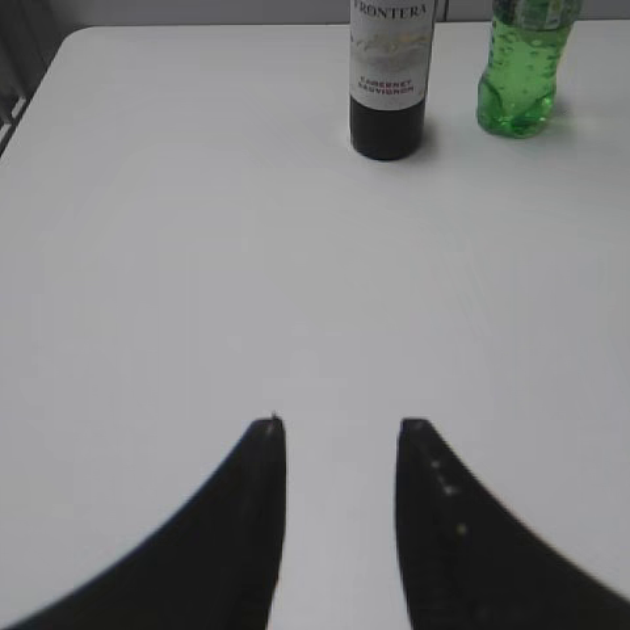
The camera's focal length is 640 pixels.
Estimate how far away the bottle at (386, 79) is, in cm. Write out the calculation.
Actual size: about 6.1 cm
Edges: (351, 79), (427, 80)
Size in pixels = sqrt((427 - 351)^2 + (80 - 79)^2) = 76 px
Depth = focal length * actual size / size in pixels = 640 * 6.1 / 76 = 51.4 cm
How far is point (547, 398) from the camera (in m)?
0.402
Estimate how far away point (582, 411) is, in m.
0.395
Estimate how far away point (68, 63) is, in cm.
69.6
